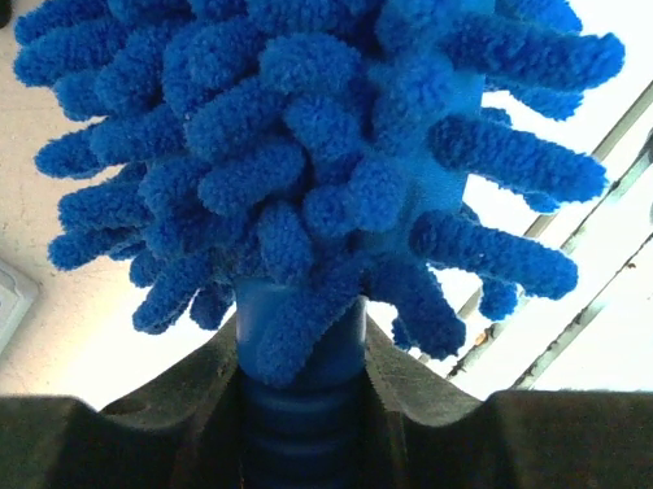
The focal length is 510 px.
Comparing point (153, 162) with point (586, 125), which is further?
point (586, 125)

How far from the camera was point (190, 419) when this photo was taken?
0.069 meters

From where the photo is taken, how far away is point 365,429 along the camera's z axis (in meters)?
0.093

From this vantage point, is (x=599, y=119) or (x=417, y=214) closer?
(x=417, y=214)

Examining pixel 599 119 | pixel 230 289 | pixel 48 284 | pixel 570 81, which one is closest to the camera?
pixel 570 81

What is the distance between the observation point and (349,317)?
0.090 metres

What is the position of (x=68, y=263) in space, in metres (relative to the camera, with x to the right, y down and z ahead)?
(-0.047, 0.004, 0.090)

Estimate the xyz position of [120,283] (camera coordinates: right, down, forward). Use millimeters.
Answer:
(-98, 19, 238)

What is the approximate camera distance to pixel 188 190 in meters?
0.075

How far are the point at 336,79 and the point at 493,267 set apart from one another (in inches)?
1.36

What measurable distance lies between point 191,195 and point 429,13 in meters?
0.041

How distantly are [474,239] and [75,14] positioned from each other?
71 mm

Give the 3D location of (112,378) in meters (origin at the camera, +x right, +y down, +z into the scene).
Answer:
(-0.108, 0.067, 0.251)

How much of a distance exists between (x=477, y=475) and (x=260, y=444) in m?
0.063

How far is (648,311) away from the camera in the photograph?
23.9 cm

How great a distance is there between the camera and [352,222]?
2.81 inches

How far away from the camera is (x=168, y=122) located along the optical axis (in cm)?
7.5

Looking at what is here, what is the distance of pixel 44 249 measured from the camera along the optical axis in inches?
9.22

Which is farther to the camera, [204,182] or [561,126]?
[561,126]

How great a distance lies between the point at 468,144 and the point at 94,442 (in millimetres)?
58

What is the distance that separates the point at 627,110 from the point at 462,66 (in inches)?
7.26

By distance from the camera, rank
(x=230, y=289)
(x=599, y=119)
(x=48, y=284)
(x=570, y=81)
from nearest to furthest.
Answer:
(x=570, y=81), (x=230, y=289), (x=599, y=119), (x=48, y=284)

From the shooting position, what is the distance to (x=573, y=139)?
0.720 ft
